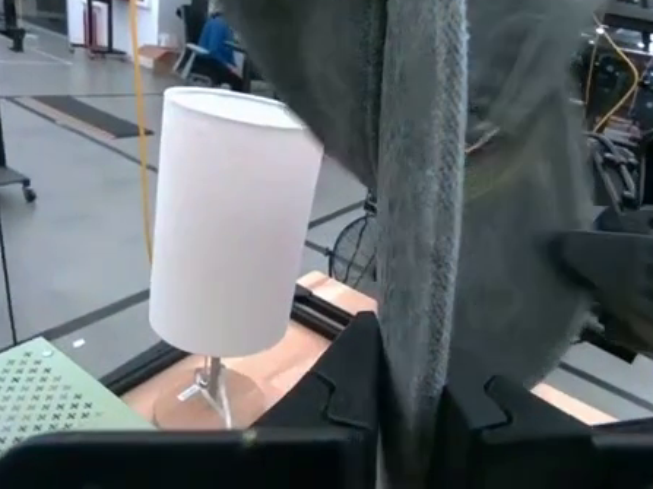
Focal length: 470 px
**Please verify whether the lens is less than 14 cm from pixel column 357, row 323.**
Yes.

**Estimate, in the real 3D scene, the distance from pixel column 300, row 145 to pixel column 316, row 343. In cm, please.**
I get 49.5 cm.

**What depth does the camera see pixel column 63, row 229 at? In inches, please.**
105.1 in from the camera.

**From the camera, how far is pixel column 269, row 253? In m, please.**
0.462 m or so.

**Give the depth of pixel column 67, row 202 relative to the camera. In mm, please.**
The camera is 2960 mm from pixel column 67, row 202.

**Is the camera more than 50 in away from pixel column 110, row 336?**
Yes.

